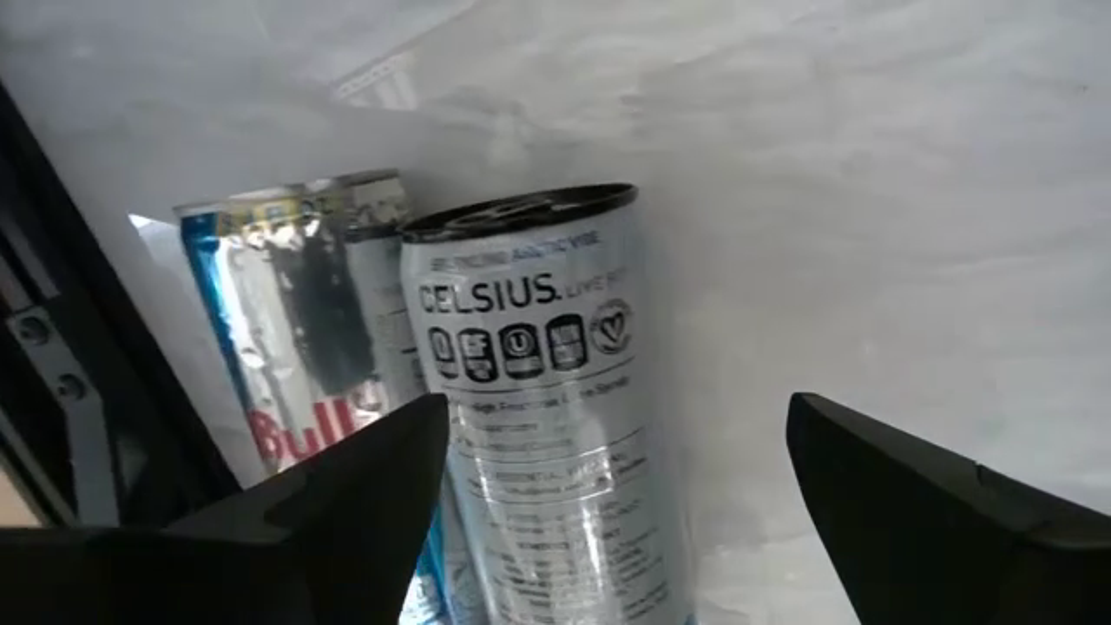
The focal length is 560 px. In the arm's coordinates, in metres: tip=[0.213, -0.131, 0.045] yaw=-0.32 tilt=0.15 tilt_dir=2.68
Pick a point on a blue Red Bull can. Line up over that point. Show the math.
Blue Red Bull can: at (287, 349)
Where the gripper would land: (612, 415)
Offset right in the image ≈ -0.071 m
Offset up in the image ≈ 0.008 m
Image right, in the arm's axes = (cos(yaw), sin(yaw)) = (cos(-0.32), sin(-0.32)) = (0.949, -0.315)
Image up, in the arm's axes = (-sin(yaw), cos(yaw)) = (0.315, 0.949)
Move = offset right × image right + offset up × image up = -0.071 × (0.949, -0.315) + 0.008 × (0.315, 0.949) = (-0.065, 0.030) m
Target = tip + move = (0.213, -0.131) + (-0.065, 0.030) = (0.148, -0.101) m
Distance to move = √((-0.065)² + 0.030²) = 0.072 m
Lined up before the move (within 0.02 m)? 0.072 ≥ 0.02, so no
